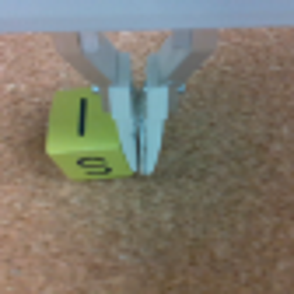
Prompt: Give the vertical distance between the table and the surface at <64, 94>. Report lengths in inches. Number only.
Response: 1

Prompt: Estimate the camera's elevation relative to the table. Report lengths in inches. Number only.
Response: 7

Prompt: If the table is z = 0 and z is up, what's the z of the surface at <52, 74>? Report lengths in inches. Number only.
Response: 0

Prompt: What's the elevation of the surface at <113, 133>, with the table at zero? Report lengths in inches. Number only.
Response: 1

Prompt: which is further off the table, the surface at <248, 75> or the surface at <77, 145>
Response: surface at <77, 145>

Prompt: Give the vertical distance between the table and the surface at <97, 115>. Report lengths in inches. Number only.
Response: 1

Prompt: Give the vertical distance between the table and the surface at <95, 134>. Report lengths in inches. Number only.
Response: 1

